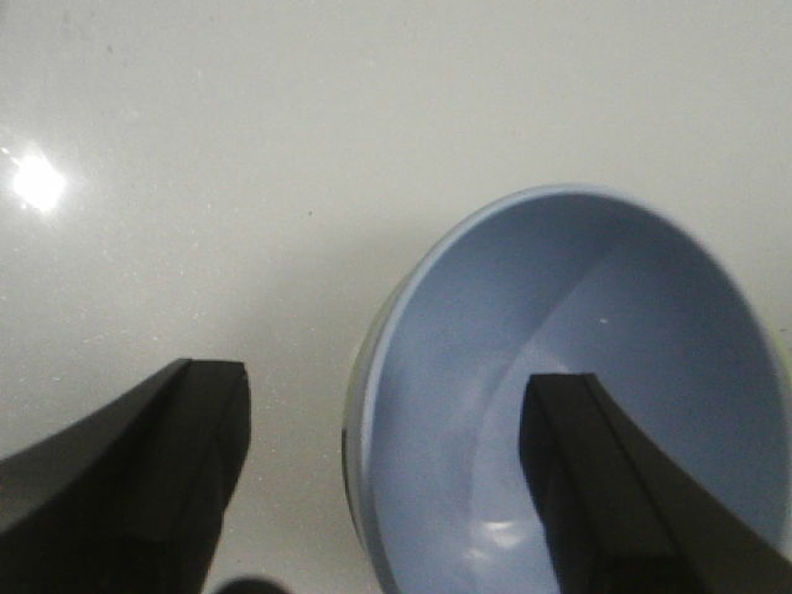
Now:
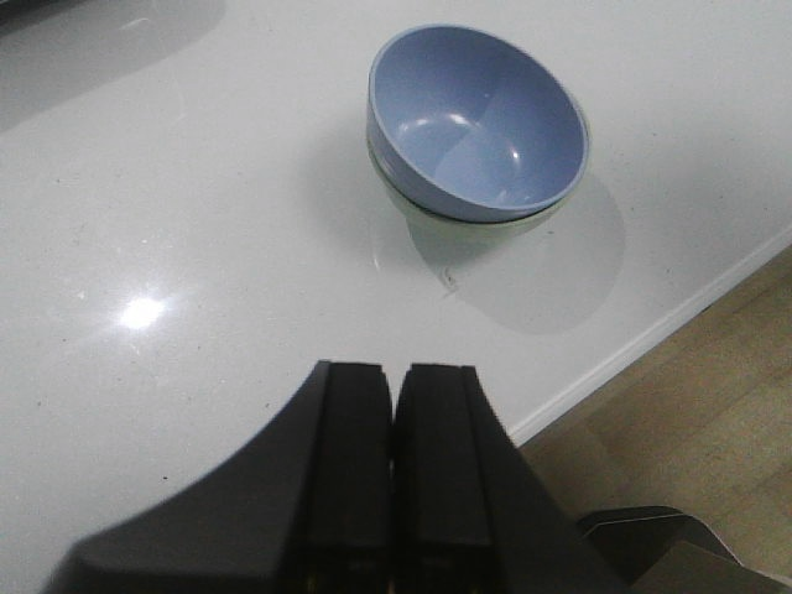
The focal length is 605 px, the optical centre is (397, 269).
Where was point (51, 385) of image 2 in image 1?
out of view
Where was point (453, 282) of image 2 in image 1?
out of view
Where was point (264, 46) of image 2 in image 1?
[104, 93]
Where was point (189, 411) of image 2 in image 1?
out of view
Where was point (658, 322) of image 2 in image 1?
out of view
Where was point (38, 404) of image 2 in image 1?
out of view
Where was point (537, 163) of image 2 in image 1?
[675, 429]
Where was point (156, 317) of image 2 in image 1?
out of view
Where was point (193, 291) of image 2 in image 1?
out of view
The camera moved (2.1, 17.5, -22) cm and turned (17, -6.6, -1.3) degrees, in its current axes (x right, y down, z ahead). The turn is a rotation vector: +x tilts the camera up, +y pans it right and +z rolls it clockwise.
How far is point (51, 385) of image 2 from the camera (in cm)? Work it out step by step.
In image 1: out of view, so can't triangulate
Depth ≈ 34.4 cm
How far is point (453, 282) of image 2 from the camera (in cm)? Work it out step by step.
In image 1: out of view, so can't triangulate
Depth ≈ 37.7 cm
